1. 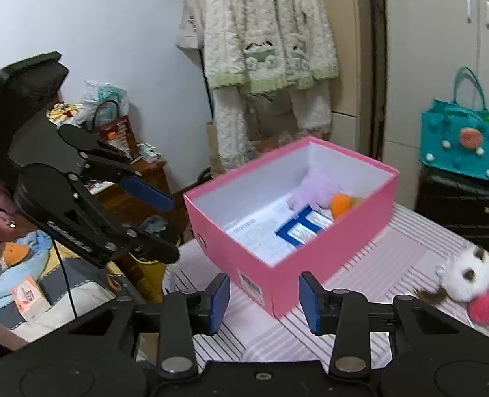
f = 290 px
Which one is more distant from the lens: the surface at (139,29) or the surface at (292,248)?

surface at (139,29)

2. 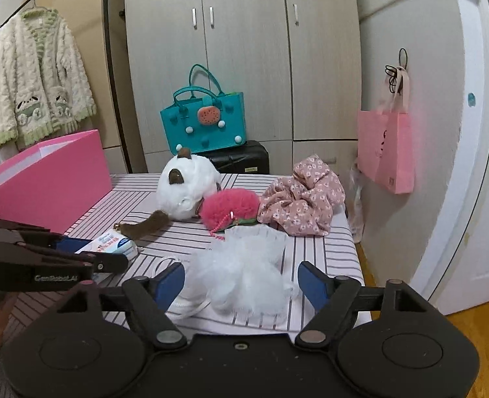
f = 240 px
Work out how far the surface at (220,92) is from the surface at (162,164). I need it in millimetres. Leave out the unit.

434

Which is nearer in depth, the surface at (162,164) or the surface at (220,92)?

surface at (220,92)

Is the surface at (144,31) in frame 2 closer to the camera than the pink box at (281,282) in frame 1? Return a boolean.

false

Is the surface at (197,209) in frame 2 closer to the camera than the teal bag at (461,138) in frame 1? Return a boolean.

true

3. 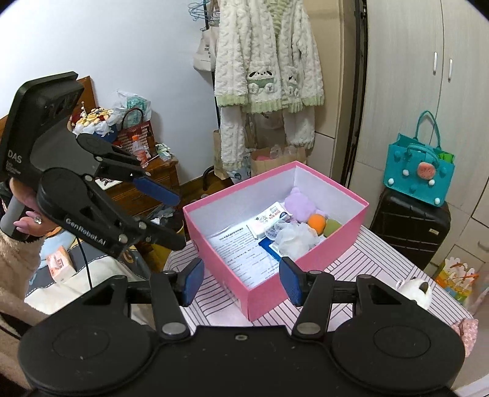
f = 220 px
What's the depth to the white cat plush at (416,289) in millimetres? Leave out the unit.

273

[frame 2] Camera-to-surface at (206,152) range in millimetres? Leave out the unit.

919

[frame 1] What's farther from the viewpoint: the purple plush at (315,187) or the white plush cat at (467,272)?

purple plush

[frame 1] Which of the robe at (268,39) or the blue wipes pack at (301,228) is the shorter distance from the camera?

blue wipes pack

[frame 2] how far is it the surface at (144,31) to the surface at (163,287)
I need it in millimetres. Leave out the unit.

1120

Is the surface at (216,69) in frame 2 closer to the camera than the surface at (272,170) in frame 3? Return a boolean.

false

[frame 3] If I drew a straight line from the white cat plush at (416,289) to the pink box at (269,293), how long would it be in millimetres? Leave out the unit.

248

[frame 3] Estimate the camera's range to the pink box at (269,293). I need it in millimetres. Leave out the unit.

306

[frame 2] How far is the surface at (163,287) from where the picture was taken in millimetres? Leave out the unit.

98

